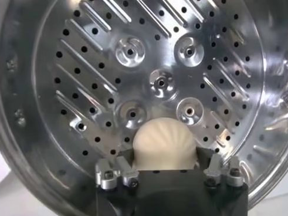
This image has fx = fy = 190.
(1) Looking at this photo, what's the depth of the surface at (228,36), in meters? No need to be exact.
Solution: 0.24 m
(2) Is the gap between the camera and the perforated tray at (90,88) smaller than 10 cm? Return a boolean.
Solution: false
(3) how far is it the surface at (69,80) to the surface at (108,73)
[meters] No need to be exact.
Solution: 0.04 m
